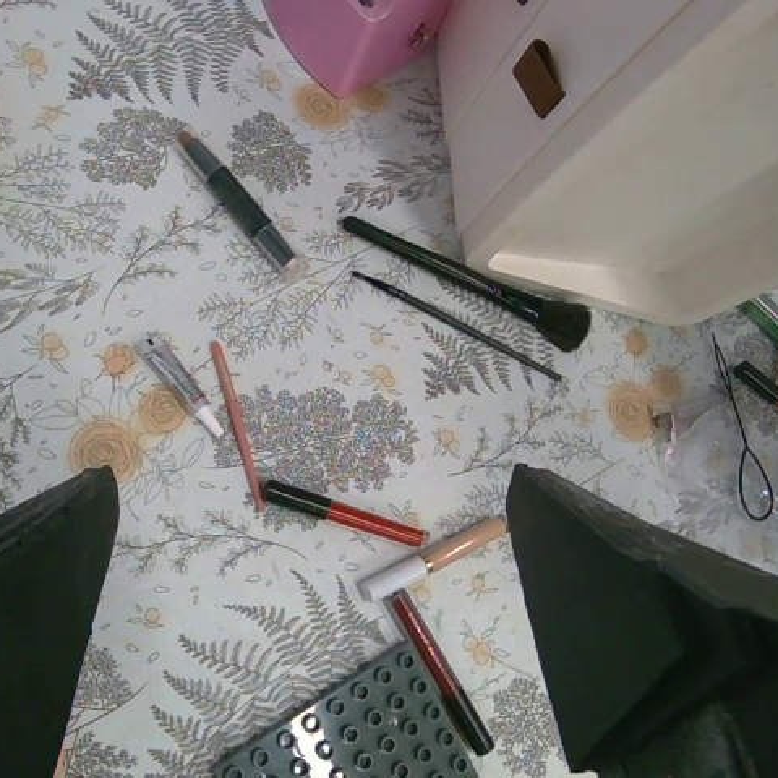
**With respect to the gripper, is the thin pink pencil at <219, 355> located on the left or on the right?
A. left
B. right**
A

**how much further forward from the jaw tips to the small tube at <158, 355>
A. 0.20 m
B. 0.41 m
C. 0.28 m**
A

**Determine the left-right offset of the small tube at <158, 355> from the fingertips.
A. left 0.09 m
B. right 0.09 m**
A

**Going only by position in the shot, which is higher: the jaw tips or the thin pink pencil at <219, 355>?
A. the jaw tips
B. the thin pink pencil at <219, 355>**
B

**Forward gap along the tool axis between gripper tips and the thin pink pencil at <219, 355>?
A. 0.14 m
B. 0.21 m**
B

